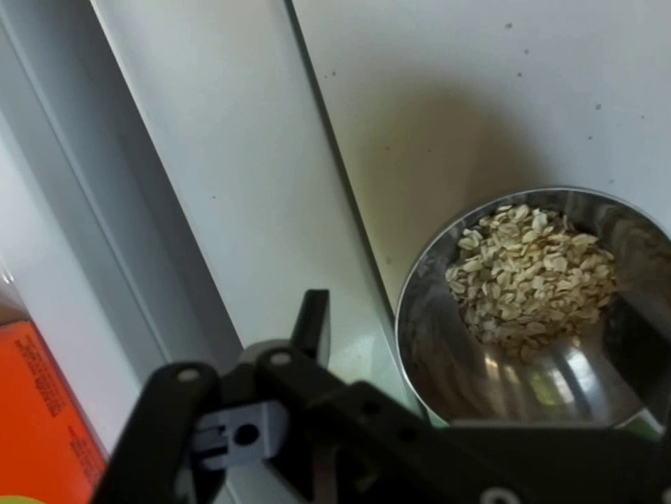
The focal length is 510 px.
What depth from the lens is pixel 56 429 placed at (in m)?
0.297

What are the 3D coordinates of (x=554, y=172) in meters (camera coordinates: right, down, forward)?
(0.109, -0.039, 0.248)

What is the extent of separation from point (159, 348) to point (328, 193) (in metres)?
0.163

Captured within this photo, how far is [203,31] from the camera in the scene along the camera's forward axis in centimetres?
24.3

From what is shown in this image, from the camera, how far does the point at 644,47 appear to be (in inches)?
8.93

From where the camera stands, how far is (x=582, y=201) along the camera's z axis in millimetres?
211

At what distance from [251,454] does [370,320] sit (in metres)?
0.171

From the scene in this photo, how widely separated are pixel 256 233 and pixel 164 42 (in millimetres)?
100

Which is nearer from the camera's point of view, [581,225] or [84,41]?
[581,225]

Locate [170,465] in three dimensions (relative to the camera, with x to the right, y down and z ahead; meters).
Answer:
(-0.027, 0.035, 0.085)

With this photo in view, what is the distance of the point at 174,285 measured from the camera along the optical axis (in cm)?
34.2

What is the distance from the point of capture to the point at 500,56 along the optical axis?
0.767 feet

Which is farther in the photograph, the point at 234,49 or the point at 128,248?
the point at 128,248

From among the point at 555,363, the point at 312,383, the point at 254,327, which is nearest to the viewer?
the point at 312,383

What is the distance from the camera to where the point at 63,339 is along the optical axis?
0.990 feet

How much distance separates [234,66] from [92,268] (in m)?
0.142

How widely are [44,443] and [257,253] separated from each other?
0.153 meters

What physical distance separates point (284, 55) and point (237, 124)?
0.132ft

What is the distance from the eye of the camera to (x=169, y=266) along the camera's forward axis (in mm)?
336

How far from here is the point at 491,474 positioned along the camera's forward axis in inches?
2.84

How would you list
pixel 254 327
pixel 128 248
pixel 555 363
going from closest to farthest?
pixel 555 363, pixel 254 327, pixel 128 248

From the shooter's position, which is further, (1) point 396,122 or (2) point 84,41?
(2) point 84,41

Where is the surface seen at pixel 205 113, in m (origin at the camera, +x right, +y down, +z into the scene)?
(-0.063, -0.068, 0.255)
